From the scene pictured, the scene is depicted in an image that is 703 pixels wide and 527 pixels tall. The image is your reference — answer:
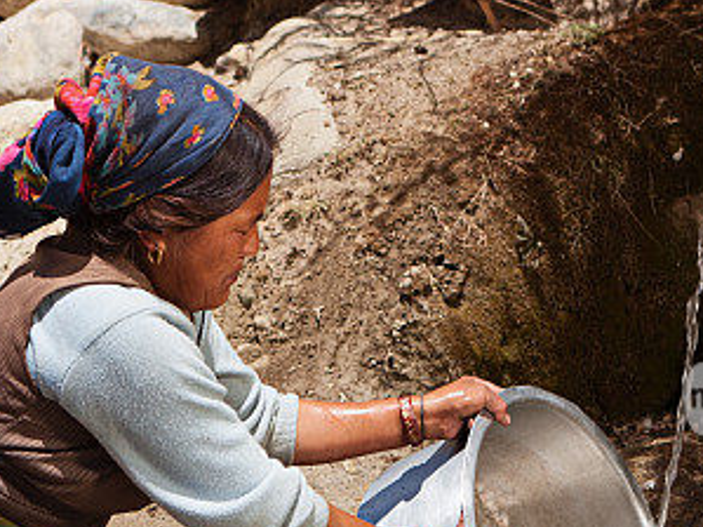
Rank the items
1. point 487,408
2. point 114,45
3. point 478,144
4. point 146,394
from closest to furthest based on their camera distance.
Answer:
point 146,394 → point 487,408 → point 478,144 → point 114,45

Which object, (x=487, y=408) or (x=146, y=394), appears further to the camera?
(x=487, y=408)

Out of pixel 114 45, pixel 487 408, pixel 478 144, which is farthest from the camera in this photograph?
pixel 114 45

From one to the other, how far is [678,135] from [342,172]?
1229 mm

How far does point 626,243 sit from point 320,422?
2.25 metres

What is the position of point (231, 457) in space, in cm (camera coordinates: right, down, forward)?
(-22, 35, 274)

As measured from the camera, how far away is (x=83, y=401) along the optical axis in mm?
2708

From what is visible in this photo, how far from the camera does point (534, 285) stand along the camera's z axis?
5.19 m

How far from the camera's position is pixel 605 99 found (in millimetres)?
5611

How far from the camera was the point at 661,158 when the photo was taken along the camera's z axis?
560 cm

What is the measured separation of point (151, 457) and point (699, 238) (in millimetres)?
3284

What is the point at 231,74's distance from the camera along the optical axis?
658 cm

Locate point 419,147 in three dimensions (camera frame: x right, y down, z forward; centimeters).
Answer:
(24, -41, 547)

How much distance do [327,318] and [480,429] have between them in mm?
1697

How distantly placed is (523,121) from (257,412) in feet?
7.86

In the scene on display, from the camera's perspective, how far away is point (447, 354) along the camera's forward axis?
4.97 metres

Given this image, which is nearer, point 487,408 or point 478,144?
point 487,408

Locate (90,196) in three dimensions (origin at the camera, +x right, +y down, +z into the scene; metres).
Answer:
(-0.49, -0.13, 2.85)

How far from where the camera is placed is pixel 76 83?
2.89 metres

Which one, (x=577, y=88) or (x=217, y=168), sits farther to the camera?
(x=577, y=88)

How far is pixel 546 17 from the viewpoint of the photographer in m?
6.07

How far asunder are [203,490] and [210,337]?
0.63 metres

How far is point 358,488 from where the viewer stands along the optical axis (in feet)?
14.4
